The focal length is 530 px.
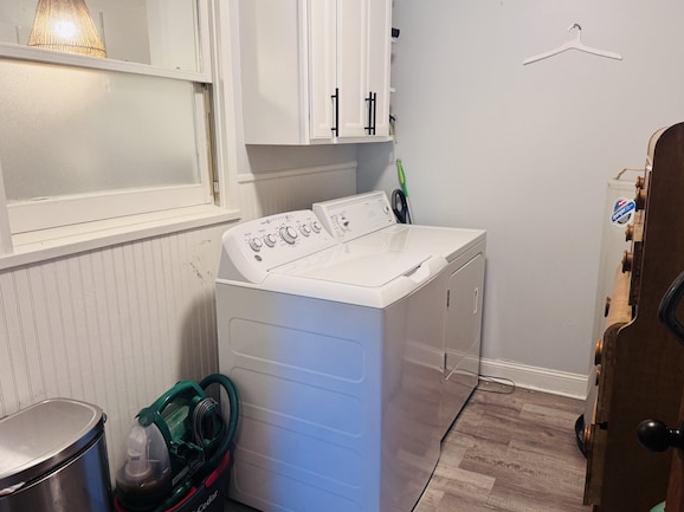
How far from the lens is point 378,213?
2.70 metres

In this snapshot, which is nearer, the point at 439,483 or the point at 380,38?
the point at 439,483

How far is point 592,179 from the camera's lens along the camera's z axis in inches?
100

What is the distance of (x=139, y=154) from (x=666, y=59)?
2231 mm

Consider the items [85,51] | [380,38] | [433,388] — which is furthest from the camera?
[380,38]

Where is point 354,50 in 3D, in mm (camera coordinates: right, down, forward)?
(53, -884, 2278)

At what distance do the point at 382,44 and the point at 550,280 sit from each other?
1449mm

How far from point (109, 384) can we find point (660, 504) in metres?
1.55

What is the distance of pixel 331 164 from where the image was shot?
285cm

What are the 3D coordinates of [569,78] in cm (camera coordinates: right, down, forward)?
(107, -83, 250)

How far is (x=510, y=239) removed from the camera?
2771 mm

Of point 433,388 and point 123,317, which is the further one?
point 433,388

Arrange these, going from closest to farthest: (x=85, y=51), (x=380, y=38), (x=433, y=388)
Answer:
1. (x=85, y=51)
2. (x=433, y=388)
3. (x=380, y=38)

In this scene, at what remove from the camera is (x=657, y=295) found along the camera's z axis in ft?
3.75

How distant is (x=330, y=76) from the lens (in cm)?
215

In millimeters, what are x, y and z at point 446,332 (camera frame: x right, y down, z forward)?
(430, 316, 2176)

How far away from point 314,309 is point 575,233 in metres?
1.61

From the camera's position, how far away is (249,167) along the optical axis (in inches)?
87.9

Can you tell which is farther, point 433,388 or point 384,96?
point 384,96

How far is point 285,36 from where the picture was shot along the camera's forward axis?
2052mm

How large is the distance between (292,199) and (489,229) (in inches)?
41.6

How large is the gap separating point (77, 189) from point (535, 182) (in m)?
2.07

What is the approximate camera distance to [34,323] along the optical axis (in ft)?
4.76
